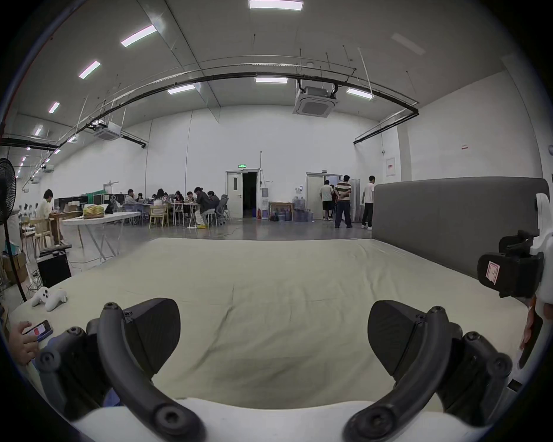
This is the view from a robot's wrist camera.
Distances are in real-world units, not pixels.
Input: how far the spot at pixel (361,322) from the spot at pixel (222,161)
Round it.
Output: Around 7.7 metres.
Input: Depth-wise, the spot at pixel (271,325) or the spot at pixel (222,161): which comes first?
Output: The spot at pixel (271,325).
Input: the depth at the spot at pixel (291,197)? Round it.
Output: Around 7.4 metres.
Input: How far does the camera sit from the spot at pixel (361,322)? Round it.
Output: Around 0.4 metres.
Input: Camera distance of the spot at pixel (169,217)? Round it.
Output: Around 5.1 metres.
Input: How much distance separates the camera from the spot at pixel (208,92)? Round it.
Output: Around 4.9 metres.
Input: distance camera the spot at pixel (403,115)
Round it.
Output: Around 5.3 metres.
